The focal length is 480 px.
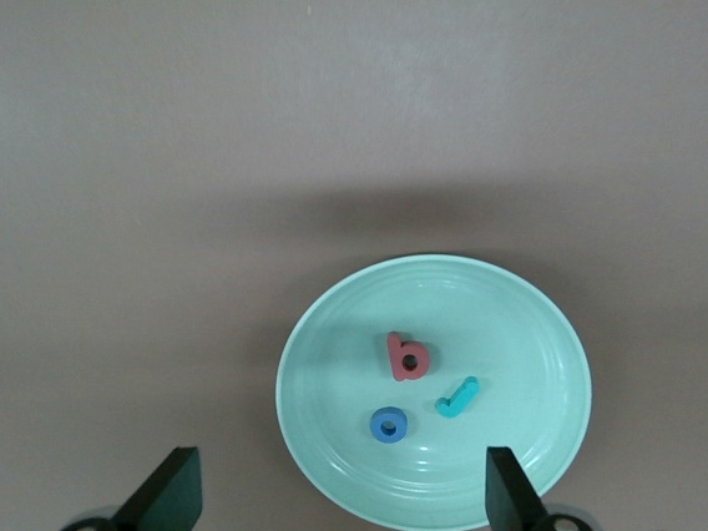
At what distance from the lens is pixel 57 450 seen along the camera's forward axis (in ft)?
1.194

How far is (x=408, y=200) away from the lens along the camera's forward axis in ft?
0.963

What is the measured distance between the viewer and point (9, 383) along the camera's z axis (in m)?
0.352

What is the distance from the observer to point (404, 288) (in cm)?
30.0

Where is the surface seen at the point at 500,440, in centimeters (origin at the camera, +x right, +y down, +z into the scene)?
(10.0, 11.9, 32.1)

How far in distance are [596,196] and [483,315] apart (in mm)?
99

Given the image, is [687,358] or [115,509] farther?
[115,509]

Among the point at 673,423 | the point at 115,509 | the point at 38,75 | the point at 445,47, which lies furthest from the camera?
the point at 115,509

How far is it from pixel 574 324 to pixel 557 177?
0.096 m

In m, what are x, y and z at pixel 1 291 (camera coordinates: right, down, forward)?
(-0.237, 0.017, 0.334)

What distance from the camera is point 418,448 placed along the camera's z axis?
0.331 metres

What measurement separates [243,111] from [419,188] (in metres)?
0.114

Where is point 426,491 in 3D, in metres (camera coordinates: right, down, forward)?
(0.051, 0.158, 0.331)

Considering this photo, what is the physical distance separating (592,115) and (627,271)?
9.8cm

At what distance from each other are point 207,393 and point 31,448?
147mm

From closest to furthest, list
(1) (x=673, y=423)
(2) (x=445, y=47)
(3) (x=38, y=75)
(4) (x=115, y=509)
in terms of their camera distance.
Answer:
(2) (x=445, y=47) → (3) (x=38, y=75) → (1) (x=673, y=423) → (4) (x=115, y=509)

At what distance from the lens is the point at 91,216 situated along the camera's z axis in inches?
12.37

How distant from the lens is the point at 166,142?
298 millimetres

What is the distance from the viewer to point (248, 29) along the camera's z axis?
0.277 meters

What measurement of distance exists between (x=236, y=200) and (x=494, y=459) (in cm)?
22.3

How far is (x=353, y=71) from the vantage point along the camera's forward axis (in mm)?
278

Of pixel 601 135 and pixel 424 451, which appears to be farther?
pixel 424 451
